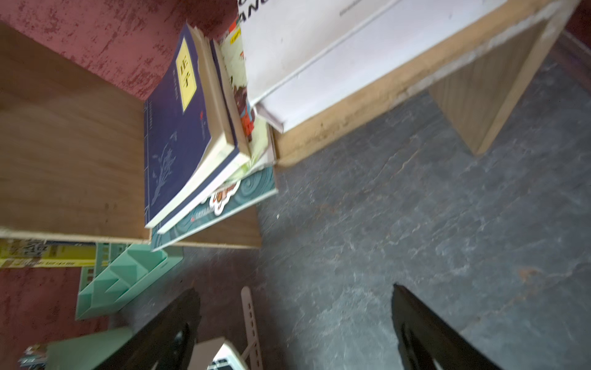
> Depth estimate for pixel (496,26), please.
118mm
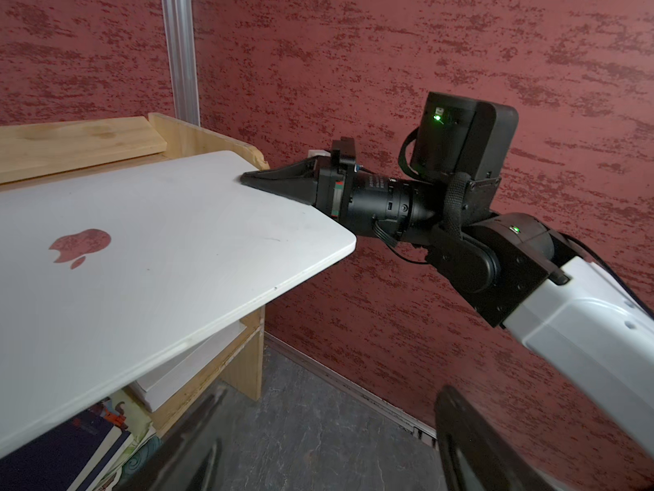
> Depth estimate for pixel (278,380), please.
619mm
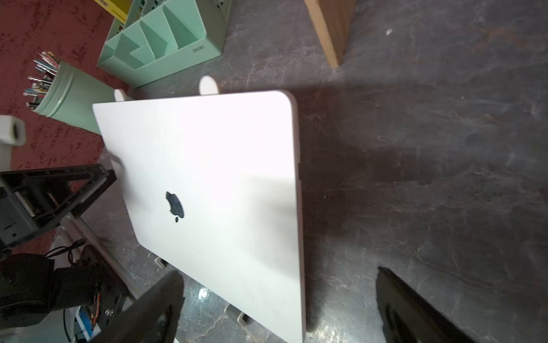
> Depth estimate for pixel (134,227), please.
329mm
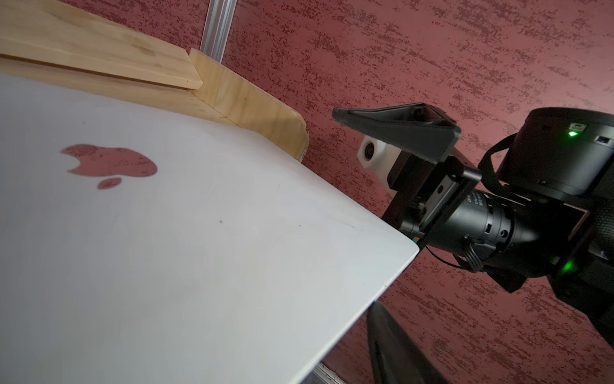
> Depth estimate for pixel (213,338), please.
57mm
